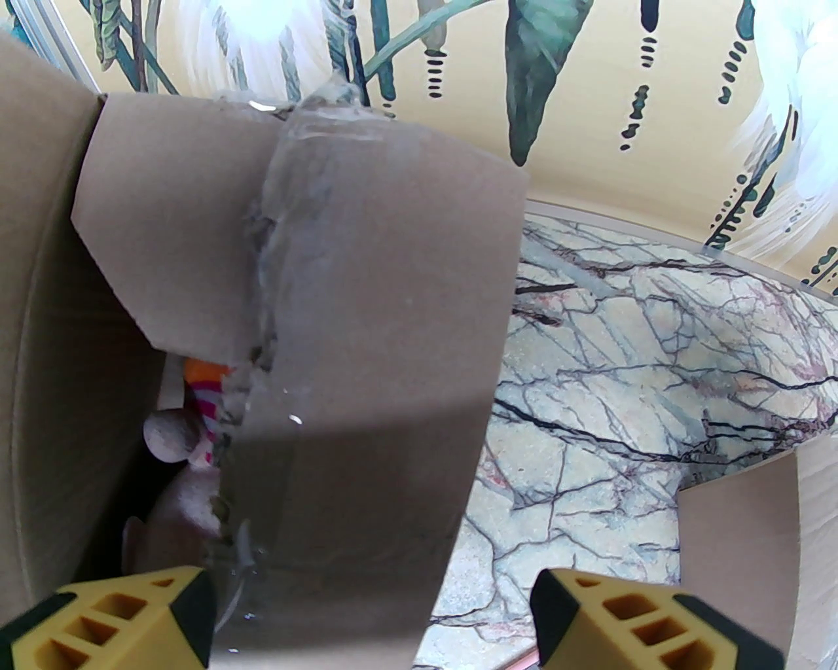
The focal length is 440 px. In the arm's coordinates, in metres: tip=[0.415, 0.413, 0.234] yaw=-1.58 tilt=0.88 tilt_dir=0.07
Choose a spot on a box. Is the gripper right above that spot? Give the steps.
Box: at (356, 447)
Where the gripper would land: (391, 552)
Gap right in the image ~ -0.006 m
Gap up in the image ~ 0.025 m
Image right, in the arm's axes = (cos(yaw), sin(yaw)) = (cos(-1.58), sin(-1.58)) = (-0.009, -1.000)
Image up, in the arm's axes = (-sin(yaw), cos(yaw)) = (1.000, -0.009)
Move = gap right * image right + gap up * image up = -0.006 * (-0.009, -1.000) + 0.025 * (1.000, -0.009) = (0.025, 0.006) m
Target = tip + move = (0.415, 0.413) + (0.025, 0.006) = (0.440, 0.419) m
Length of the move = sqrt(0.025**2 + 0.006**2) = 0.026 m
Lined up (within 0.02 m)? 0.026 >= 0.02, so no
